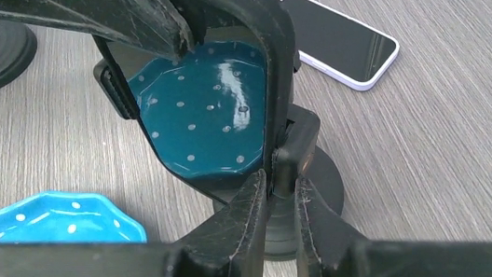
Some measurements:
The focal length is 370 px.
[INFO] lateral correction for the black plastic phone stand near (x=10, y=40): left
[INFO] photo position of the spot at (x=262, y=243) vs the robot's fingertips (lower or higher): lower
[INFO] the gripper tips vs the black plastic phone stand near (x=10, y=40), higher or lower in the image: lower
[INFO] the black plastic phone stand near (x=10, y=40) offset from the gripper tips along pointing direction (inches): 11.0
